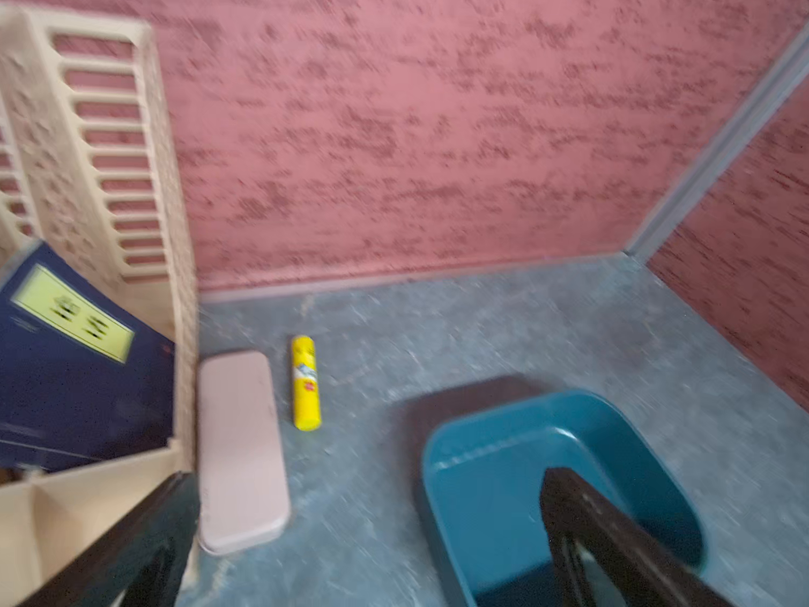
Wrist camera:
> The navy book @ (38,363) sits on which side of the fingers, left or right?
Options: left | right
left
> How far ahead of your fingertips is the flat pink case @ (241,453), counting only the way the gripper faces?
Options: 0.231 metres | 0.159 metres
0.159 metres
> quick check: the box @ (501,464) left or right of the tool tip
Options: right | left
right
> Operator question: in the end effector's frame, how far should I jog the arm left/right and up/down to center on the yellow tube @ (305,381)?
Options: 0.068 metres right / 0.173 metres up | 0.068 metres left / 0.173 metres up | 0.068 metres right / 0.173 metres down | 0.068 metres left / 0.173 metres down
0.068 metres left / 0.173 metres down
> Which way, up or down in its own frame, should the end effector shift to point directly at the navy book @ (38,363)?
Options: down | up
down
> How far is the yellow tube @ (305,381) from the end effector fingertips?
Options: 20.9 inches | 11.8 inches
11.8 inches
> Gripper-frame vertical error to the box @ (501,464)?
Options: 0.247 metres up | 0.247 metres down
0.247 metres down
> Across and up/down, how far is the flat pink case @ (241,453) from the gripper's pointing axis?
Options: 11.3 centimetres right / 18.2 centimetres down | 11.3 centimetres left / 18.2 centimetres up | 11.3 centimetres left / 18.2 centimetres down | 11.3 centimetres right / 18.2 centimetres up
11.3 centimetres left / 18.2 centimetres down
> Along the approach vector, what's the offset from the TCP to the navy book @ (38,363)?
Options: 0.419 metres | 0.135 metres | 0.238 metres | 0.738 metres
0.135 metres
